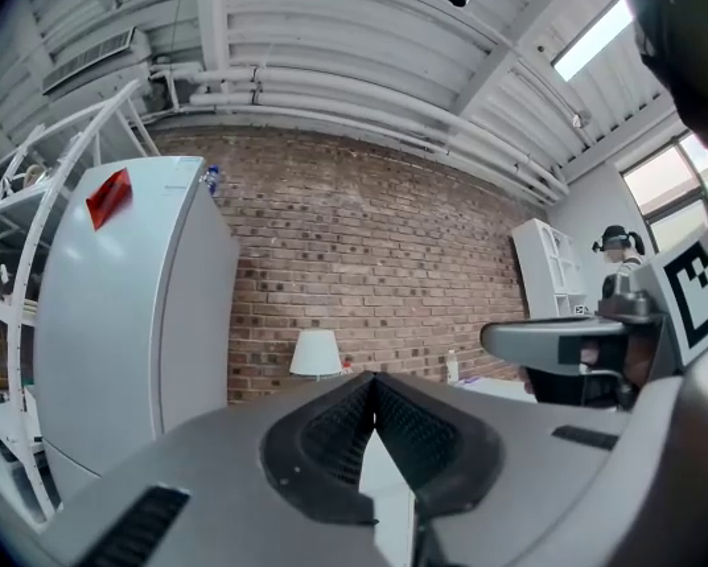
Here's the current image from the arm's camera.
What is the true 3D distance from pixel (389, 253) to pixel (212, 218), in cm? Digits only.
89.8
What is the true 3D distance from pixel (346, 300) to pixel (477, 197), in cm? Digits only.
154.9
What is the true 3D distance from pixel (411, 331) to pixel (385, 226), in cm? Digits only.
64.6
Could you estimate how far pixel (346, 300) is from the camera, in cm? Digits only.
102.8
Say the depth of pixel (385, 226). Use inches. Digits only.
47.2
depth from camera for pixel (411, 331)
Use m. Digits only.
1.073
